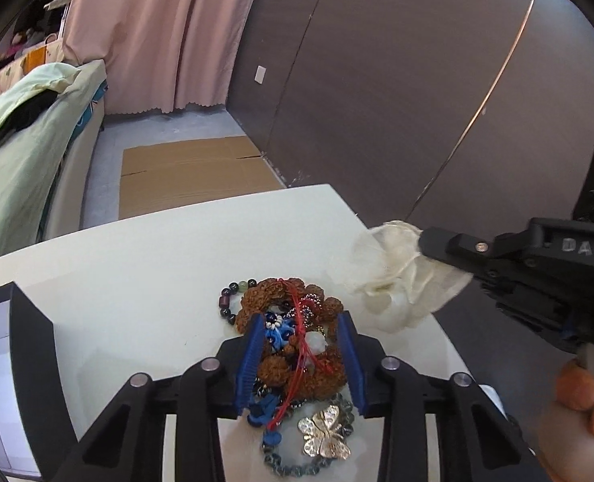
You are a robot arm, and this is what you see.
Which sits closer to the camera, the spot at x=384, y=102 or the spot at x=215, y=233, in this frame?
The spot at x=215, y=233.

How much distance separates the camera from the spot at x=303, y=322? (in centimetres)
15.0 cm.

Say which is more distant from the camera: the spot at x=282, y=393 or the spot at x=311, y=328.
The spot at x=311, y=328.

Which lies at the greater depth: the spot at x=182, y=285 or the spot at x=329, y=56?
The spot at x=329, y=56.

